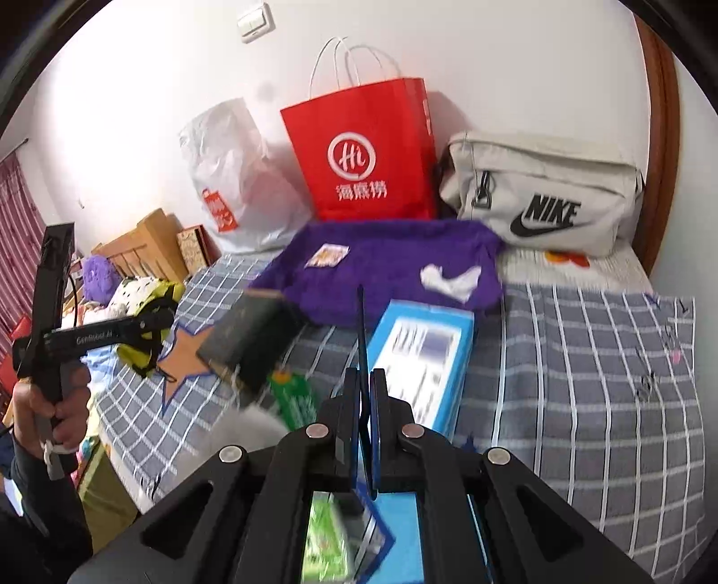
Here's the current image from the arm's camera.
For this image, determine the depth of pixel 238,424.
A. 21.3 centimeters B. 11.1 centimeters C. 3.0 centimeters D. 5.8 centimeters
Answer: A
Between pixel 278,348 and pixel 164,166, which is nearer the lens?
A. pixel 164,166 B. pixel 278,348
Answer: B
Depth reading at pixel 273,151?
A. 55.8 centimeters B. 98.2 centimeters
Answer: A
Need the closer of pixel 330,522 and pixel 581,235 to the camera.
A. pixel 581,235 B. pixel 330,522
Answer: B
How far is pixel 172,387 from me, looking through this camera?
A. 33.8 centimeters B. 63.1 centimeters
Answer: A
